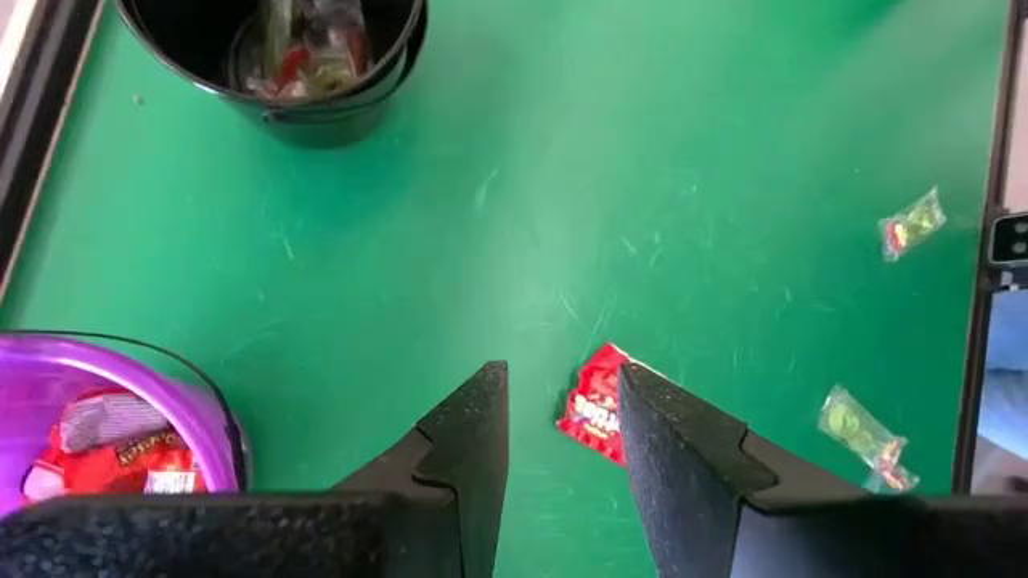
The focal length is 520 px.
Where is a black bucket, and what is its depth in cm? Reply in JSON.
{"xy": [190, 31], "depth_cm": 30.1}
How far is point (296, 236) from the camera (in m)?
0.350
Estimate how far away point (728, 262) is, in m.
0.412
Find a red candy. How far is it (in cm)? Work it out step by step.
Pixel: (590, 423)
Edges: (591, 448), (596, 352)
Size in pixels = √((596 - 591)² + (448 - 352)²) = 96 px
Actual size ≈ 6.9 cm
Distance from the camera = focal length · actual size / size in pixels = 520 · 6.9 / 96 = 37.4 cm
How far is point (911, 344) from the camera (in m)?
0.440
